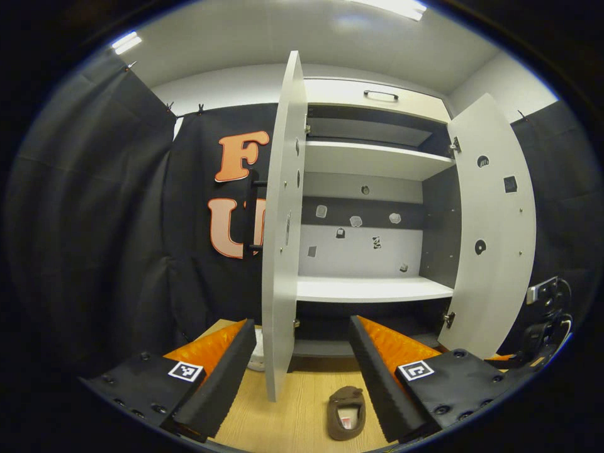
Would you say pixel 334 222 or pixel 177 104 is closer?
pixel 334 222

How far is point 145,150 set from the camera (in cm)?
86.3

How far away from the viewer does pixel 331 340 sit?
1.692ft

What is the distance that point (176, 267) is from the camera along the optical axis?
98.2 cm

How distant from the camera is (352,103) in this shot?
539 mm

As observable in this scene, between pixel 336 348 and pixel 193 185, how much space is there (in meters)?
1.097

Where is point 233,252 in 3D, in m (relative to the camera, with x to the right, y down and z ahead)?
(-0.343, 0.149, 0.963)

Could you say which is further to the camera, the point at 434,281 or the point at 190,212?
the point at 190,212

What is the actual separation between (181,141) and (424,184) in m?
1.382

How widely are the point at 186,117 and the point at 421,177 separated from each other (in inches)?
58.17

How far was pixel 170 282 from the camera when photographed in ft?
3.195

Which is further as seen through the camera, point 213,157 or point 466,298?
point 213,157

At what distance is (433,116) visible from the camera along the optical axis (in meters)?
0.489

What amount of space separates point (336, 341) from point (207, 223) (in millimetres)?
872

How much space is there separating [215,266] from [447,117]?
1293 mm

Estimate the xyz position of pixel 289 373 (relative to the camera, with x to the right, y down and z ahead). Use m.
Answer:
(-0.042, 0.528, 0.476)

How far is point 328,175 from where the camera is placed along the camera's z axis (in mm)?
783

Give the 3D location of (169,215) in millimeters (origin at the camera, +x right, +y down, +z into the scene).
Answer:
(-773, -75, 993)

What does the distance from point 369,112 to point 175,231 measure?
45.22 inches

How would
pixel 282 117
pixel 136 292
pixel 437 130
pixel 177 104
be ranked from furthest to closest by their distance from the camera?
pixel 177 104, pixel 136 292, pixel 437 130, pixel 282 117

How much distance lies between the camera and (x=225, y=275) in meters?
0.966

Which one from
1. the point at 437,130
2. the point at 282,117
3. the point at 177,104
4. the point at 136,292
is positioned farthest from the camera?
the point at 177,104

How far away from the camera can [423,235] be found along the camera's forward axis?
2.359 feet
